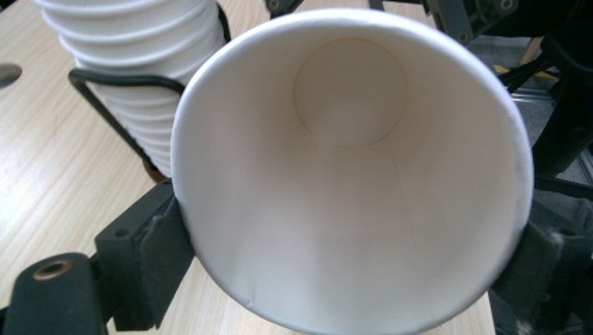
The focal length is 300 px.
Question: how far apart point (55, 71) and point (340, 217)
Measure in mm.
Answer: 410

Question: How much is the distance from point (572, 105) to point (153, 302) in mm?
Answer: 510

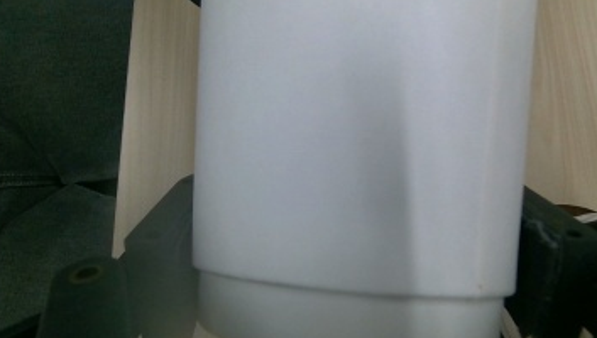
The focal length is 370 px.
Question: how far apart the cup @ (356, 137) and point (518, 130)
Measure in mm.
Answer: 33

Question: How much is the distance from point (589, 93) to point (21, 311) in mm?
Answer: 419

